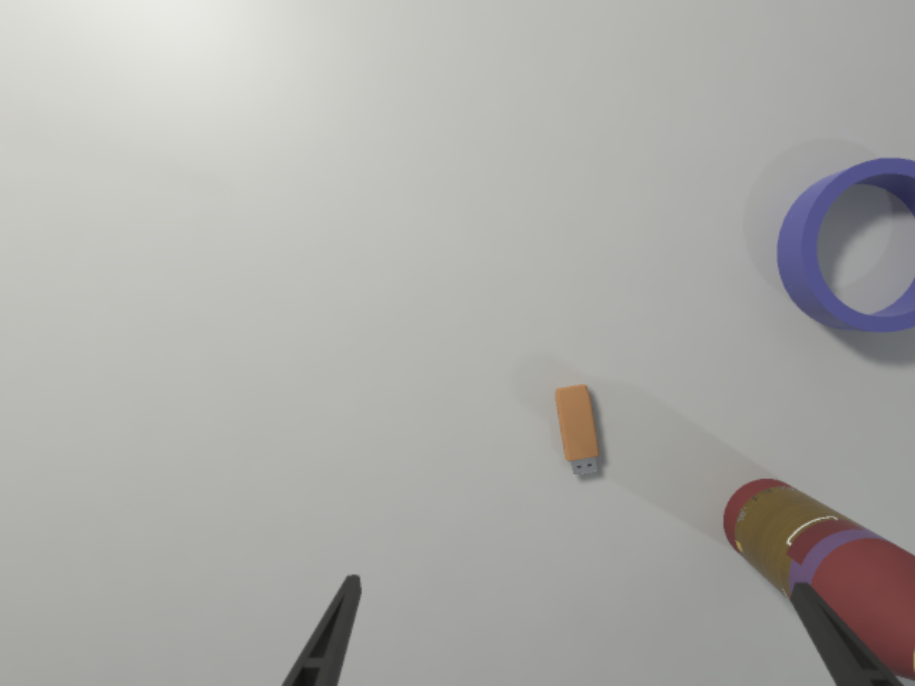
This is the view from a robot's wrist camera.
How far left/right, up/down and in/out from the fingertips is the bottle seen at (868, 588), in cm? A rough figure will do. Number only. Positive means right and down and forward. [+13, +7, +7]
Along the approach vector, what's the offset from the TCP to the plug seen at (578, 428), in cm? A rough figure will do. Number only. 17
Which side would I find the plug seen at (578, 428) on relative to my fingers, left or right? right
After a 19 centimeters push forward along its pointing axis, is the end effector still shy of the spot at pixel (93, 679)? No
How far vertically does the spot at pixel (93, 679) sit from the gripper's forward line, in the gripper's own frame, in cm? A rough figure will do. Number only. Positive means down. +21
